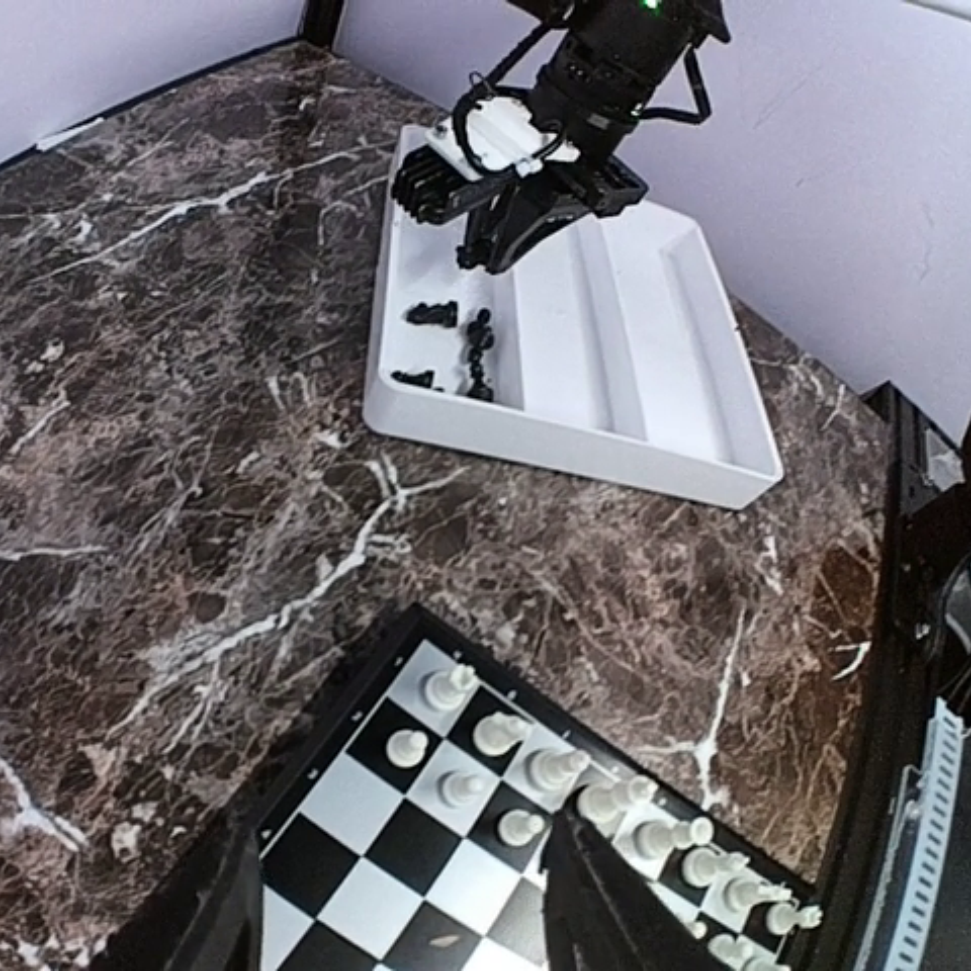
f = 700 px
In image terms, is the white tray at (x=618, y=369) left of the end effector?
No
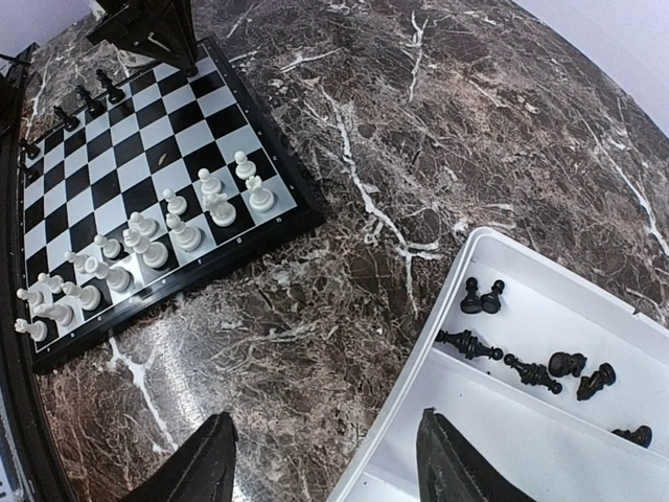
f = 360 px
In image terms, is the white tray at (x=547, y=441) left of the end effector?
No
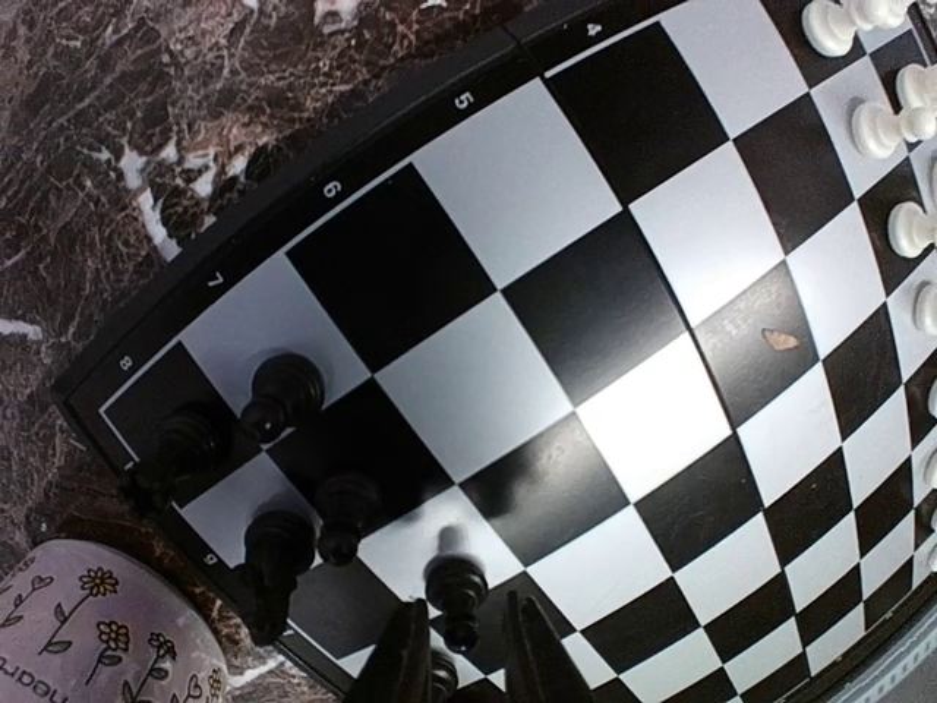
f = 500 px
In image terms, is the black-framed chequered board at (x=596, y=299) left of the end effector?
No
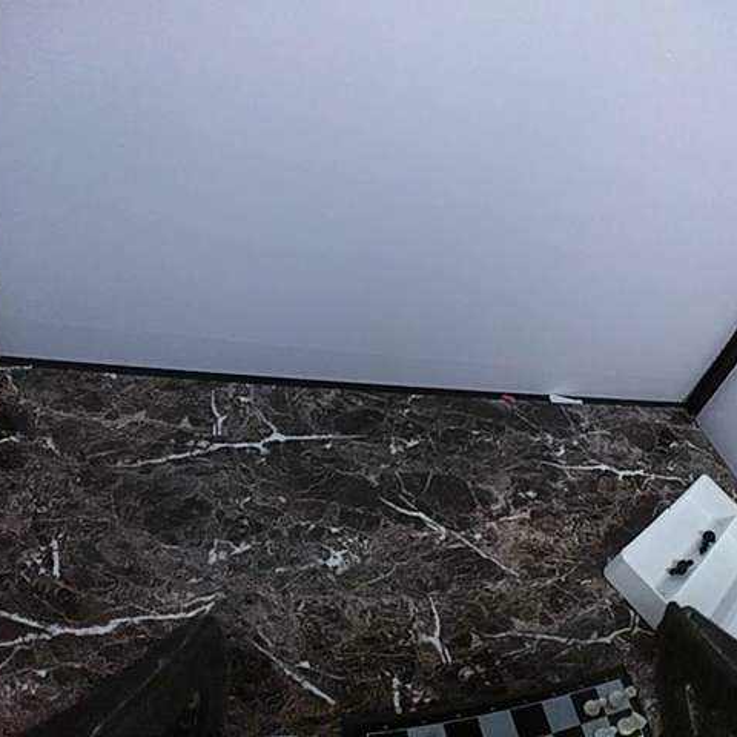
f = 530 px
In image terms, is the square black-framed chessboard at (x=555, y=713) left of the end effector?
No
